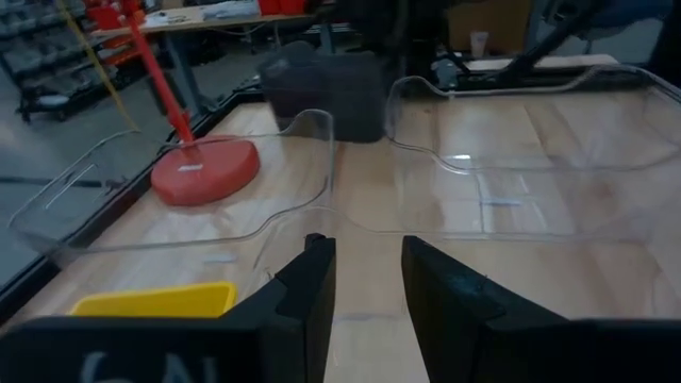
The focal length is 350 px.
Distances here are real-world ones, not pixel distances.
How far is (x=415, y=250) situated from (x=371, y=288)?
22.2cm

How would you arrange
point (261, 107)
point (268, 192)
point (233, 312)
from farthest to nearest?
point (261, 107) > point (268, 192) > point (233, 312)

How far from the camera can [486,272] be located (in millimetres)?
303

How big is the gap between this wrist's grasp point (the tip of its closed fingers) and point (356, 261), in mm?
227

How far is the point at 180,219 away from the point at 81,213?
5.08 inches

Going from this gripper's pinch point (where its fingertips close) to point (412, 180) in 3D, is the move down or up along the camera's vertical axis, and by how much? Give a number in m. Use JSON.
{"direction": "up", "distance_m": 0.037}

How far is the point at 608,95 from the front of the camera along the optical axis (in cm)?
54.3

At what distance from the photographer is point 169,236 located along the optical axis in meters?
0.395

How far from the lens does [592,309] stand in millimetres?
264

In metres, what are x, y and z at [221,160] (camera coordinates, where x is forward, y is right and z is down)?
(0.474, -0.167, -0.048)

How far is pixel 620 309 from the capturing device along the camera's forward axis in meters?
0.261

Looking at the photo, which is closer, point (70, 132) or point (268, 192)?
point (268, 192)

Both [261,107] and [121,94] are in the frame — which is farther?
[121,94]

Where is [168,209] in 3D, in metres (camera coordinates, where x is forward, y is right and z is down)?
(0.439, -0.223, 0.018)

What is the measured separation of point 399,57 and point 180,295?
0.391 metres

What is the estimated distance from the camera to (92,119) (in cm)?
311.4

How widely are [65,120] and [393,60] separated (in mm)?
3833

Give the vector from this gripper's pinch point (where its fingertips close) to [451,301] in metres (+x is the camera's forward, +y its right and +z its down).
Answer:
(-0.039, 0.012, 0.003)

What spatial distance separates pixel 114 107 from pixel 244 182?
360.7cm

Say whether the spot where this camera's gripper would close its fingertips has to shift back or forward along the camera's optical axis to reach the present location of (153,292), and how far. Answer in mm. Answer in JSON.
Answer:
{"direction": "forward", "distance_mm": 127}

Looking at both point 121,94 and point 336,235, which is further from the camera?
point 121,94

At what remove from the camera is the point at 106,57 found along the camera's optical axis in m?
3.411

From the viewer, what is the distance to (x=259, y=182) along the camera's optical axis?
46.3cm

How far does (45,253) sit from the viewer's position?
1.206 ft

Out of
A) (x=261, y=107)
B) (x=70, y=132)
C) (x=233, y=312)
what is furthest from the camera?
(x=70, y=132)

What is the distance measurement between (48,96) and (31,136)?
51.3cm

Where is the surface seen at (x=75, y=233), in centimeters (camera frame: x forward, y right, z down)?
(39.6, -31.1, 4.5)
